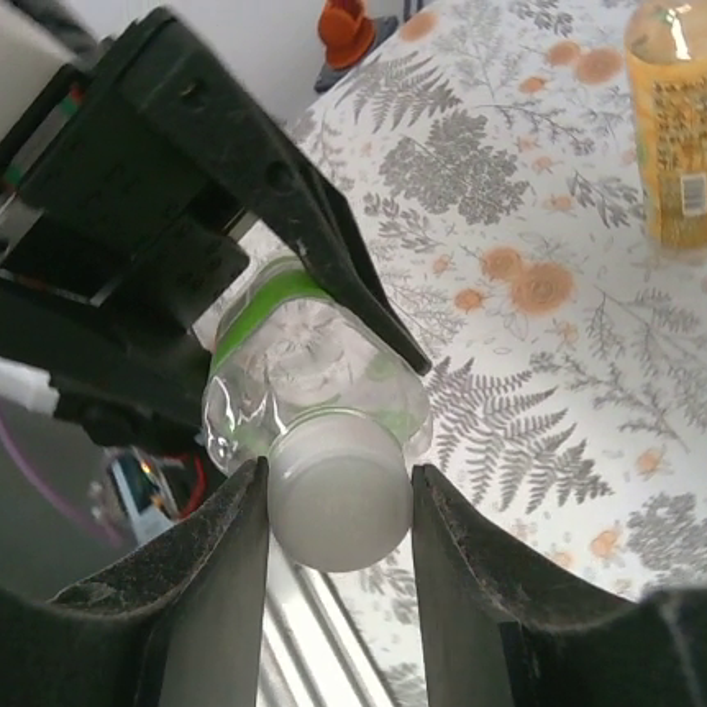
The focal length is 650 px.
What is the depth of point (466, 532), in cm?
9.9
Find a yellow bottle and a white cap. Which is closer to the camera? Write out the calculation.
Yellow bottle: at (693, 53), depth ≈ 30.4 cm
White cap: at (338, 479), depth ≈ 13.4 cm
Comparison: 13.4 < 30.4
Closer: white cap
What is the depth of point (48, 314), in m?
0.173
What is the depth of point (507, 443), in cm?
44.8
